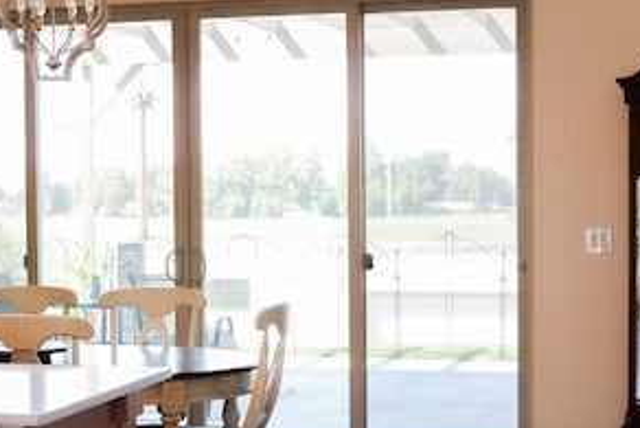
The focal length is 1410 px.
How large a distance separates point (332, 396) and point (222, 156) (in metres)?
1.37

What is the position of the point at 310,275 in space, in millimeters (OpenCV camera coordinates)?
(-52, 319, 7322)

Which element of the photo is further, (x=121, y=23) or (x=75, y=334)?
(x=121, y=23)

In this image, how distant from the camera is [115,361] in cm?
526

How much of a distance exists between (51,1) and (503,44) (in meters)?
2.33

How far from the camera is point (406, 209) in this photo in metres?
7.23

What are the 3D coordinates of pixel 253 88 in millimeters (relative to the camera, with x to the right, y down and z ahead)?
(-348, -648, 7330)

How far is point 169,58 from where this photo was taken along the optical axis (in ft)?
24.2

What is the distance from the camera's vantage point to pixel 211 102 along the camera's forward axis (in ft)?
24.2

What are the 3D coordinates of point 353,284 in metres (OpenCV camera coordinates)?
(0.17, 0.36, 7.26)

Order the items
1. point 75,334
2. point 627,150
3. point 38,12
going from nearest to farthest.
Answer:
point 75,334 < point 38,12 < point 627,150

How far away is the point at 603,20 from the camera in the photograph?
6.91 meters

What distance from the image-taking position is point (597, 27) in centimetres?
691

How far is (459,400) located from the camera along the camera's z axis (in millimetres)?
7212

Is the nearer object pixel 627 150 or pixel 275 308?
pixel 275 308

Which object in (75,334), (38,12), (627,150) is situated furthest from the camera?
(627,150)

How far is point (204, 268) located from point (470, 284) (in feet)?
4.54

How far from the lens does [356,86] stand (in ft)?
23.7

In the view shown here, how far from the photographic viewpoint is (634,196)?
22.0ft

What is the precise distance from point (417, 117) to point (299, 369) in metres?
1.44

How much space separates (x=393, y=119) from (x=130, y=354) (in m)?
2.37

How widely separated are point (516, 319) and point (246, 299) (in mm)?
1395
